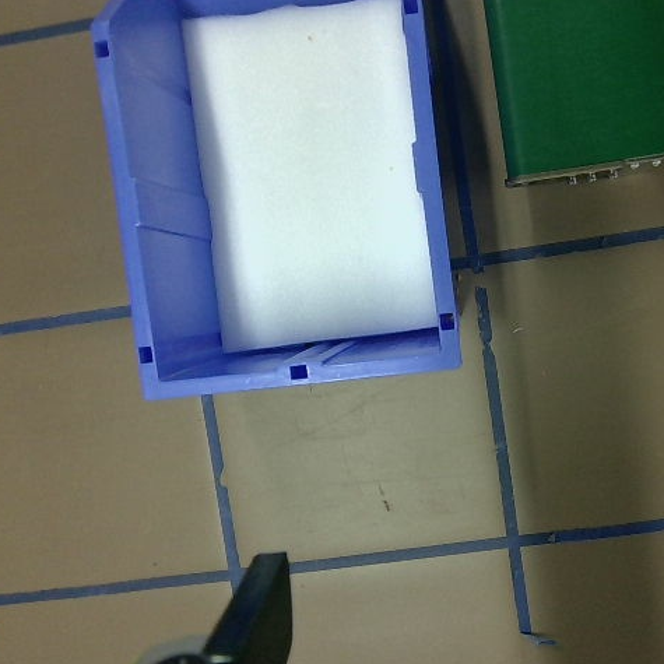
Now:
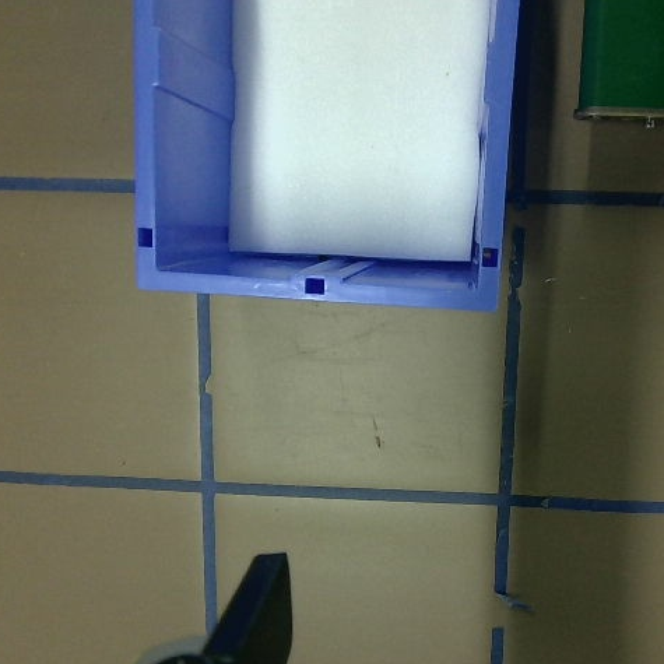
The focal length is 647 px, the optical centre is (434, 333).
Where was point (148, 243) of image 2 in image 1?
[149, 359]
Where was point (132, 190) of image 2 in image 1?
[129, 315]
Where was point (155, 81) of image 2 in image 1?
[137, 222]
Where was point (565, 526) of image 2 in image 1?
[575, 557]
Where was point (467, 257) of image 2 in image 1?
[436, 323]
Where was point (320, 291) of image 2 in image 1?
[304, 375]
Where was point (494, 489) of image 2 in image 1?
[502, 533]
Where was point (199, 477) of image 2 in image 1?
[226, 566]
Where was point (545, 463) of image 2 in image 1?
[545, 500]
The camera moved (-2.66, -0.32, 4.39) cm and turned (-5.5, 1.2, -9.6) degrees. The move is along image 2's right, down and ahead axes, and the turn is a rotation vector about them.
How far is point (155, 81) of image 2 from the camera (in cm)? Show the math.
Same point in image 1: (137, 222)
Lens distortion: small
With the camera's turn undone = (137, 222) rotated by (5.5, -1.2, 9.6) degrees = (142, 104)
Disparity in y = 104 - 81 = 23 px
Pixels from centre = 104 - 333 = -229 px
Depth = (focal length * move down - pixels from centre * move ahead) / disparity = (647 * (-0.32) - (-229) * 4.39) / 23 = (-207.04 - (-1005.31)) / 23 = 798.27 / 23 = 34.7 cm
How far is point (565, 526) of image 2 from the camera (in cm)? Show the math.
Same point in image 1: (575, 557)
Lens distortion: small
With the camera's turn undone = (575, 557) rotated by (5.5, -1.2, 9.6) degrees = (524, 507)
Disparity in x = 524 - 565 = -41 px
Pixels from centre = 524 - 434 = 90 px
Depth = (focal length * move right - pixels from centre * move ahead) / disparity = (647 * (-2.66) - 90 * 4.39) / (-41) = (-1721.02 - 395.1) / (-41) = -2116.12 / (-41) = 51.6 cm
